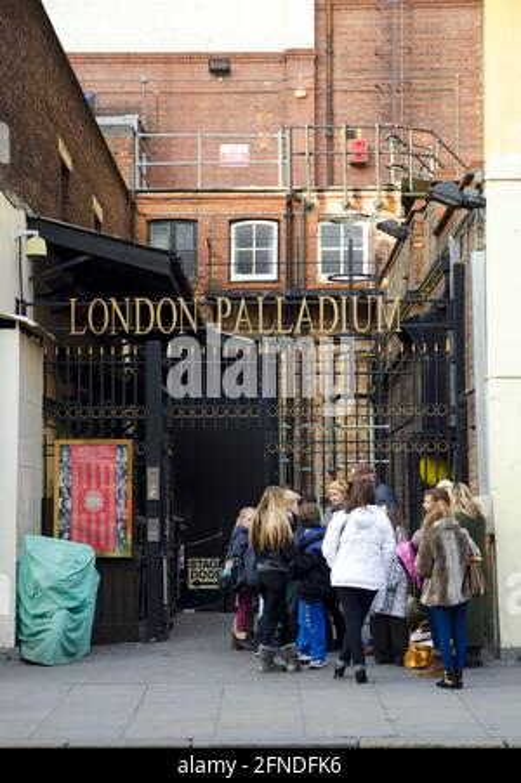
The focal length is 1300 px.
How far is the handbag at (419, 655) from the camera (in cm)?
1244.5
